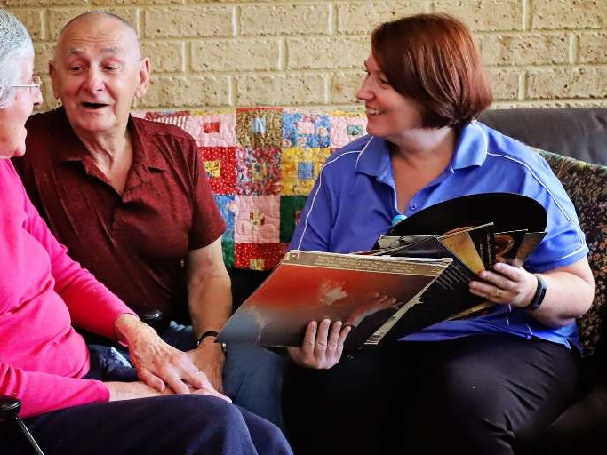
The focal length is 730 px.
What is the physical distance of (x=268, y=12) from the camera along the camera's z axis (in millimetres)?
2410

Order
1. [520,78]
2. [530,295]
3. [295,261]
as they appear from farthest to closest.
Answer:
[520,78], [530,295], [295,261]

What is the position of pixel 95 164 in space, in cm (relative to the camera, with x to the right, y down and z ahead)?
(-50, -15, 175)

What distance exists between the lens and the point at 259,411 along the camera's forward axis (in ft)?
5.15

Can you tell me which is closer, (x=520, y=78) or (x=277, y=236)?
(x=277, y=236)

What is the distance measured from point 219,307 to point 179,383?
0.42 meters

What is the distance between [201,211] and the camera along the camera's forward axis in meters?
1.83

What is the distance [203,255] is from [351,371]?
1.74 feet

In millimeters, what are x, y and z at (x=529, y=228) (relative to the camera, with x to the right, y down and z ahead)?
(399, 2, 1301)

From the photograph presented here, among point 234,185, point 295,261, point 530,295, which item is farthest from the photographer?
point 234,185

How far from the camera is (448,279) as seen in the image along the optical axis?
1.31m

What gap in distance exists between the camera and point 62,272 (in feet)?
5.05

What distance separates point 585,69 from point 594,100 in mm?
110

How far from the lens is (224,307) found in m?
1.81

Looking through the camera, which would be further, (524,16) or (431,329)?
(524,16)

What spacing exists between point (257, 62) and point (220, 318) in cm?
102

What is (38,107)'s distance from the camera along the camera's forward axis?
2.47 meters

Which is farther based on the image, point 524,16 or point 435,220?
point 524,16

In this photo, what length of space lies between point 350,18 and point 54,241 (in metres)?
1.33

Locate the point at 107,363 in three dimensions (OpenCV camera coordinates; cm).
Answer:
(-40, 28, 147)

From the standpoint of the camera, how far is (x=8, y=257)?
4.18 ft

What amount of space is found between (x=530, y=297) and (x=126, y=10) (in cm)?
167

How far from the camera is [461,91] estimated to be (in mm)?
1591
